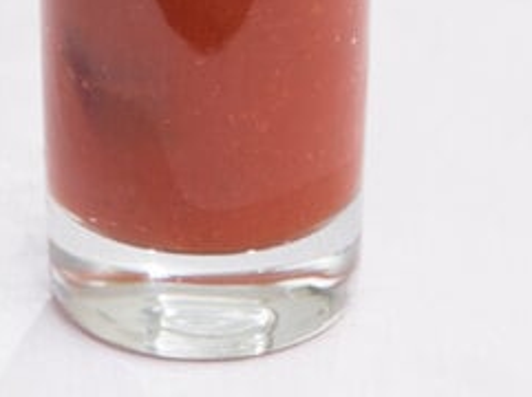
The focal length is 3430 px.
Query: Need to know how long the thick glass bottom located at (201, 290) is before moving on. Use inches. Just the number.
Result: 2.2
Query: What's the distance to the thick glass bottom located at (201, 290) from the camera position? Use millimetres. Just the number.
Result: 655
